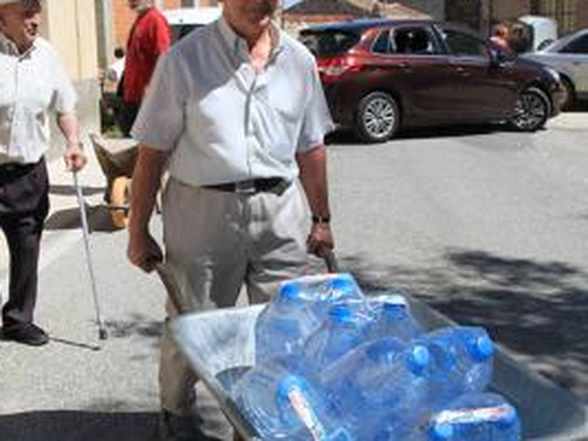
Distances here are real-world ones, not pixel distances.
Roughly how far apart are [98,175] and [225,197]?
26.0ft

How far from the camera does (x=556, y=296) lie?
6.03 metres

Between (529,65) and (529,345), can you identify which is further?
(529,65)

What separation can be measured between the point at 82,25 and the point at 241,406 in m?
10.9

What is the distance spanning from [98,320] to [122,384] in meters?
0.93

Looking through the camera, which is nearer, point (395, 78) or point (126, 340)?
point (126, 340)

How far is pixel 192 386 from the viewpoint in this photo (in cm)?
387

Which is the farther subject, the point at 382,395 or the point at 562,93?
the point at 562,93

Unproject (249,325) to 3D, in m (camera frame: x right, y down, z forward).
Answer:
(-0.13, 0.32, 3.02)

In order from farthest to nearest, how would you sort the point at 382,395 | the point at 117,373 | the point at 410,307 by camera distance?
the point at 117,373 > the point at 410,307 > the point at 382,395

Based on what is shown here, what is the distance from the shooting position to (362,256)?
278 inches

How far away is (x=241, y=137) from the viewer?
11.1 ft

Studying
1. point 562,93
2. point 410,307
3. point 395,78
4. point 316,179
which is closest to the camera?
point 410,307

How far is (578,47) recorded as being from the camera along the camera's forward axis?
61.5 ft

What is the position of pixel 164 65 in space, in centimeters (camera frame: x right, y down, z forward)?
(-44, -52, 337)

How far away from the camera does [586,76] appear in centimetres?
1836

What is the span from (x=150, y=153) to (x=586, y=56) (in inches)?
643

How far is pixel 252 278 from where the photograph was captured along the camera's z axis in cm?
361

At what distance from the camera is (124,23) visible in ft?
64.0

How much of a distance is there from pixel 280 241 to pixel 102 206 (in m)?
5.69

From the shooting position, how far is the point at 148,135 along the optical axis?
3.40 m

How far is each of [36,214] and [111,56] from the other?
14.7 meters

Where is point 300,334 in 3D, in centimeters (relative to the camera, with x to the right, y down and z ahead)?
(2, 32, 285)
